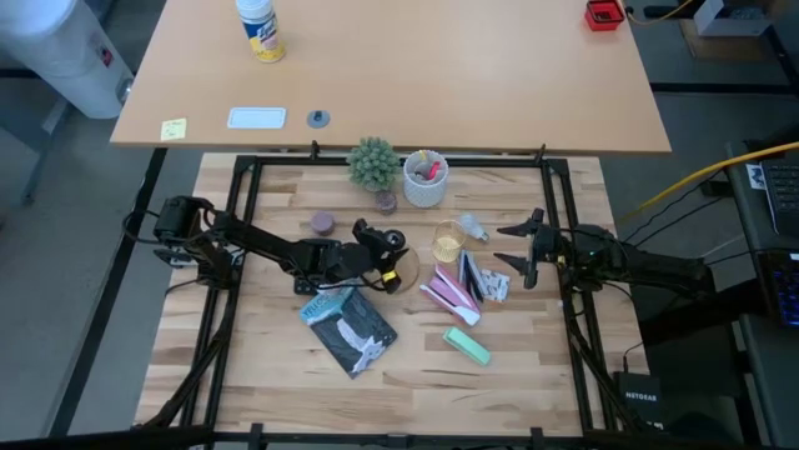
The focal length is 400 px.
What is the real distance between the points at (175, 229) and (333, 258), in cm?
27.8
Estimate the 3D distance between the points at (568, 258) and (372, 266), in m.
0.43
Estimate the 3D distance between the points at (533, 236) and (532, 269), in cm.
9.2
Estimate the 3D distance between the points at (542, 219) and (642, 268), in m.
0.23
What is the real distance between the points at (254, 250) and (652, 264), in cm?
82.4
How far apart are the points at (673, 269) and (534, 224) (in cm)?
30.1
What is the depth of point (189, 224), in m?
0.70
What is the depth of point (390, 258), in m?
0.89
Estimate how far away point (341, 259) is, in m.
0.76
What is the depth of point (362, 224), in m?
0.91
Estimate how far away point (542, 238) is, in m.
0.83
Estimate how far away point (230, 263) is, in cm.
94.6
